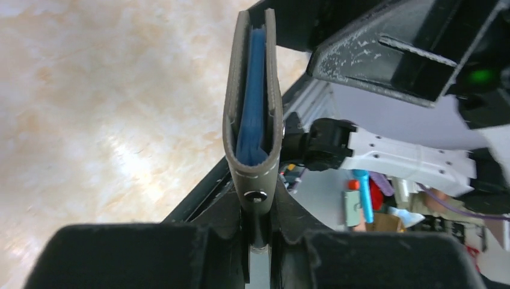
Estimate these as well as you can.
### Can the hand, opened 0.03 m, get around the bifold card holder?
Yep.

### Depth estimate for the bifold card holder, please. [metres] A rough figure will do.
0.08 m.

